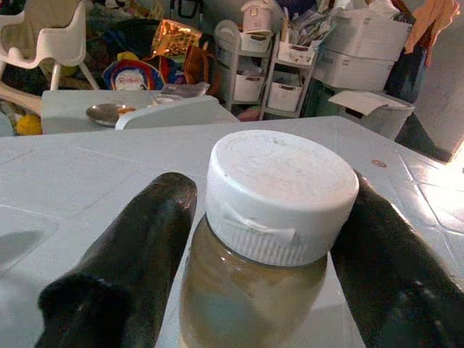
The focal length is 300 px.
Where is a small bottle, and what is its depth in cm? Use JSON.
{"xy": [280, 192], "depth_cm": 6.3}
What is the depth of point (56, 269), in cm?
20.3
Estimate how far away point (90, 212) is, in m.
0.255
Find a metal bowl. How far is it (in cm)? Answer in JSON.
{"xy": [104, 114], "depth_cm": 103.4}
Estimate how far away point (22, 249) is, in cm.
21.2
